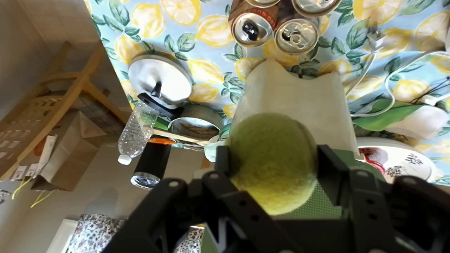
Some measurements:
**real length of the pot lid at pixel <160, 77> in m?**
Probably 0.153m.

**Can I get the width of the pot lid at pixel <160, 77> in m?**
Probably around 0.105m.

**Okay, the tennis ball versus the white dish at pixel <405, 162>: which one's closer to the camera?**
I'd say the tennis ball.

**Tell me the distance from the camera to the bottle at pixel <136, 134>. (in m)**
I'd say 0.660m.

